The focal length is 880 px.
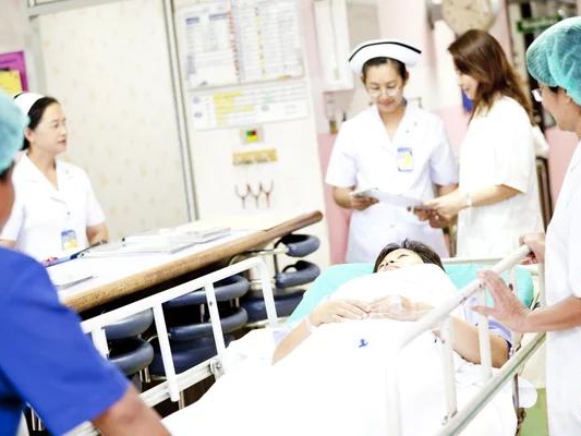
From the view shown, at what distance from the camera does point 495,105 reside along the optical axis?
3423 millimetres

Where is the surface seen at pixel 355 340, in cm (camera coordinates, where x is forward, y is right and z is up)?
(221, 16, -31)

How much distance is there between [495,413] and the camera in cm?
221

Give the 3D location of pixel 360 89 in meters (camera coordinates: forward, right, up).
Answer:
(5.21, 0.41, 0.76)

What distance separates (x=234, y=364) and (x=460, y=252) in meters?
1.35

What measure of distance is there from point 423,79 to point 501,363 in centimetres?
309

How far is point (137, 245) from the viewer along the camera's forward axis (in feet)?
11.3

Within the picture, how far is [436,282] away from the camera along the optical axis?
8.40ft

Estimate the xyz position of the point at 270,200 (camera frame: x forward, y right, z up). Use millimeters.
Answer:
(5175, -115, 106)

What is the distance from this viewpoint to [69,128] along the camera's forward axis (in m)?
5.47

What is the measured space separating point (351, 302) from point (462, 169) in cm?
136

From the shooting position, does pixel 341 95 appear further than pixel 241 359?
Yes

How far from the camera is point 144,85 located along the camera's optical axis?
17.6 feet

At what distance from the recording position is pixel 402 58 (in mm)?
3612

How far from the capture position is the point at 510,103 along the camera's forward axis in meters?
3.42

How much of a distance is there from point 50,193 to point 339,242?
76.8 inches

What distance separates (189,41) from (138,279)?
8.66 ft

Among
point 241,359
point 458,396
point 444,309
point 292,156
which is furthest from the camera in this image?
point 292,156

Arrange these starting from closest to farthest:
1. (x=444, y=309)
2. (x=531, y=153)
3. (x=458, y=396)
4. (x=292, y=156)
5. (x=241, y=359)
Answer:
1. (x=444, y=309)
2. (x=458, y=396)
3. (x=241, y=359)
4. (x=531, y=153)
5. (x=292, y=156)

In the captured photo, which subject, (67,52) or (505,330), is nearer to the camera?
(505,330)

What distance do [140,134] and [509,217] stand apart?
2710 mm

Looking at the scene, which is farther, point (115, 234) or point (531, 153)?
point (115, 234)

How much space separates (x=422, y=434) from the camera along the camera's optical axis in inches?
81.9
